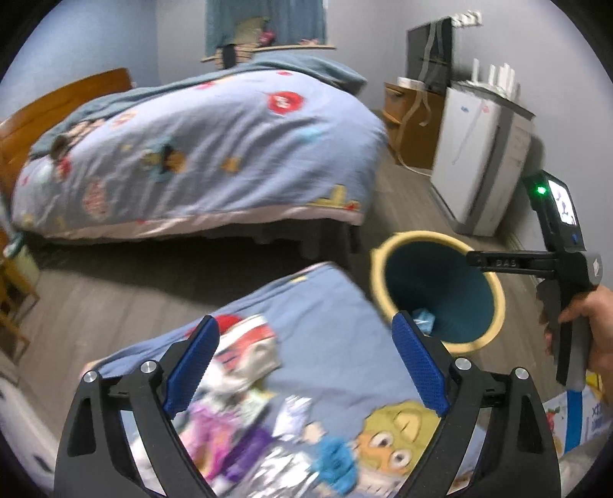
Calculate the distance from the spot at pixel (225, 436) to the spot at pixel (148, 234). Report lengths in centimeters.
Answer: 55.1
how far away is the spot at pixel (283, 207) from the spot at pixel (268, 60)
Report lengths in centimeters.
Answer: 50.2
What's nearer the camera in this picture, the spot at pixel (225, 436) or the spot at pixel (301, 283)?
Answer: spot at pixel (225, 436)
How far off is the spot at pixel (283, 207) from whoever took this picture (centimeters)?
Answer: 40.4
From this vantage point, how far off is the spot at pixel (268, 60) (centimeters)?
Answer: 51.4
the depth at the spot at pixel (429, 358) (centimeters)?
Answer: 7.5
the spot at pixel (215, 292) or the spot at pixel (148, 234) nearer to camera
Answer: spot at pixel (148, 234)
